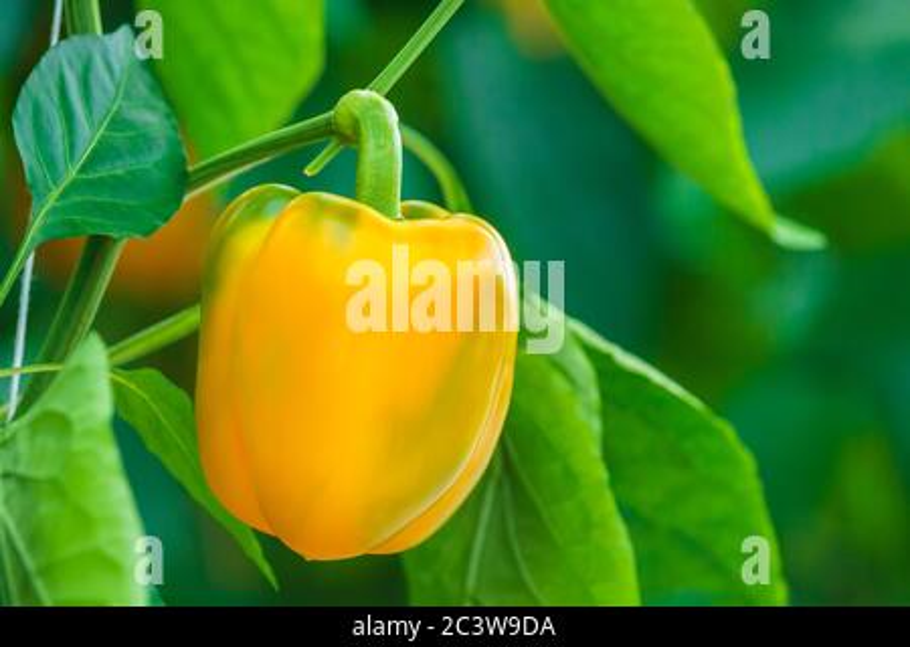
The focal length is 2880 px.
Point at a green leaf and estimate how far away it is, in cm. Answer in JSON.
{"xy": [680, 486], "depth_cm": 89.5}
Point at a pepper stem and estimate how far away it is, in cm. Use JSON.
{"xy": [373, 148], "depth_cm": 71.9}
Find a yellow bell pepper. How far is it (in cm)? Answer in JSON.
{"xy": [342, 381], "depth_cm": 71.0}
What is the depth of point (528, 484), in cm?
84.4
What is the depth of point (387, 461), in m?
0.72
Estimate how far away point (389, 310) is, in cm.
70.1
